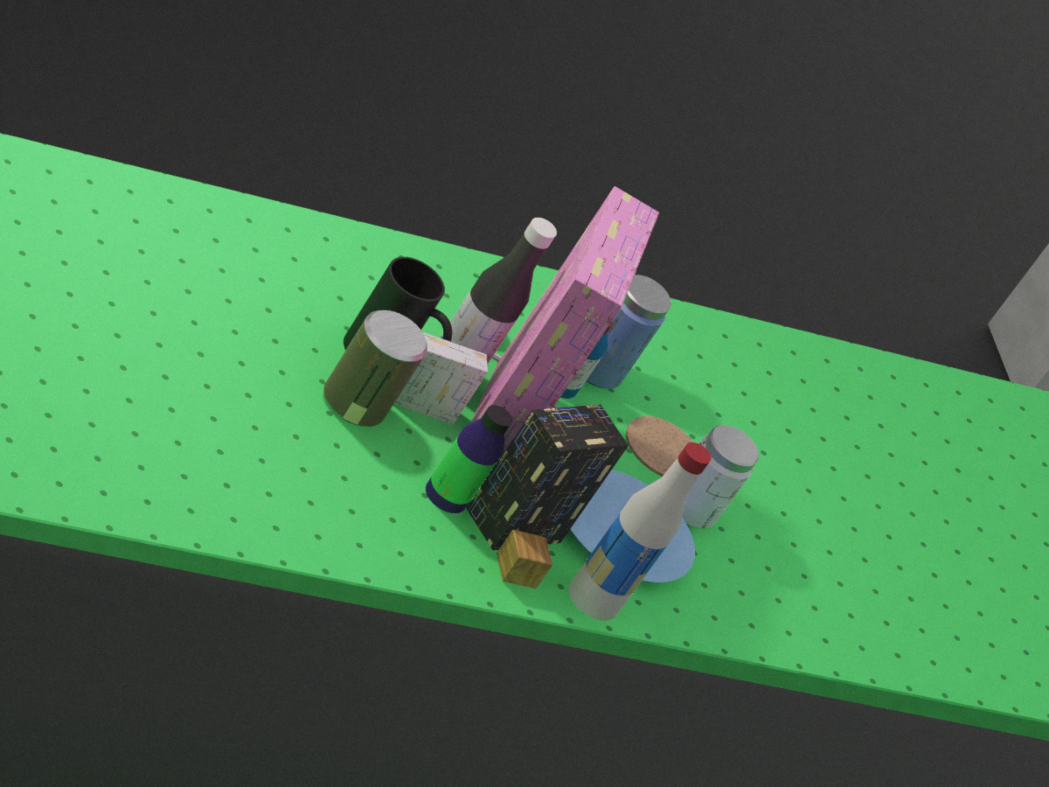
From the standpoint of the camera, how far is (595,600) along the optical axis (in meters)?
4.182

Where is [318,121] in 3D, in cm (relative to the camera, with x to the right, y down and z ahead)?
(-29.5, -38.9, 569.6)

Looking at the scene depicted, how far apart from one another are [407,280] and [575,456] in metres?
0.319

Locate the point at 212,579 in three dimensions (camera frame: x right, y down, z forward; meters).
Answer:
(-0.383, 0.229, 4.894)

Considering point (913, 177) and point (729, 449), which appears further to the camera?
point (913, 177)

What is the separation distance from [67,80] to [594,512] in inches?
57.90

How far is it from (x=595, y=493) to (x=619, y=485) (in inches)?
1.43

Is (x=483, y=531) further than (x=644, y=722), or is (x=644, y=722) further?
(x=644, y=722)

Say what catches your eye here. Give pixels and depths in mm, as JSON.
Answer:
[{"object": "bottle", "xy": [468, 461], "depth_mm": 4162}, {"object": "jar", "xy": [631, 330], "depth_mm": 4433}]

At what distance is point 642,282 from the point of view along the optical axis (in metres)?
4.446

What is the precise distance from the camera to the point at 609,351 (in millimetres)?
4455

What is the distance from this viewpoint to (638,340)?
14.580ft

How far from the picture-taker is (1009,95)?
6.715m

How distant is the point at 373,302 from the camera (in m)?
4.280

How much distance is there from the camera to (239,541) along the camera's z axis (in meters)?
4.014

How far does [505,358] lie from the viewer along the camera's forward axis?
4367 millimetres

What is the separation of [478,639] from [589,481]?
2.963 ft

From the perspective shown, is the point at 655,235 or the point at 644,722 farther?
the point at 655,235
